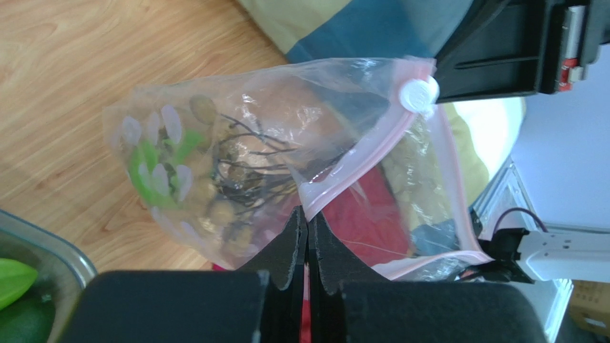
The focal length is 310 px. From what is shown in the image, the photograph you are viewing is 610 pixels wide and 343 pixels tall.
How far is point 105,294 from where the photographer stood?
0.032 m

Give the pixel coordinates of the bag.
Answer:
(236, 157)

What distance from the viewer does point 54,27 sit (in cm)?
29.8

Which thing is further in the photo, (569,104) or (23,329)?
(569,104)

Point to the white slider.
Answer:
[419,95]

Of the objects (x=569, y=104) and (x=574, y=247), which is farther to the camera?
(x=569, y=104)

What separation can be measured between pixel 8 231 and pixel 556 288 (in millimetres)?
1132

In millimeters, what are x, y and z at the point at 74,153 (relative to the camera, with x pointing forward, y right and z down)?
(304, -233, -21)

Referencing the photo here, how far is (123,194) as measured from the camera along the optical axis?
32.6 centimetres

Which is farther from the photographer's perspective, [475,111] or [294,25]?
[475,111]

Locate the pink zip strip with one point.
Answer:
(372,150)

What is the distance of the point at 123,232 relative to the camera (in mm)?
325

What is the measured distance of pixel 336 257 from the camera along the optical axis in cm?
8.5

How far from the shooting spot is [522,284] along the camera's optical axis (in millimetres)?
779

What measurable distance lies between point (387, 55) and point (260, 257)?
0.333 m

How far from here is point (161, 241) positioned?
34.5 cm

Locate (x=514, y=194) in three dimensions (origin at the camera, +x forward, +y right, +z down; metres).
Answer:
(0.770, 0.516, 0.051)

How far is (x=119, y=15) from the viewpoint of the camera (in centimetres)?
32.7

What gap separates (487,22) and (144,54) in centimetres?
33.1

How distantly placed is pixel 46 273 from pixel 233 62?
0.985 ft
